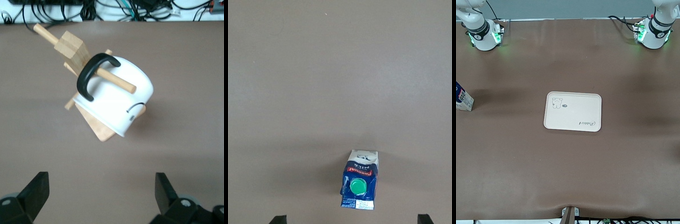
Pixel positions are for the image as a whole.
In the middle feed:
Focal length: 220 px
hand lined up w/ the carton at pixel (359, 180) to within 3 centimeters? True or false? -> false
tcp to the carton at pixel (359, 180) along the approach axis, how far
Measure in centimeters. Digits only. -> 27.6
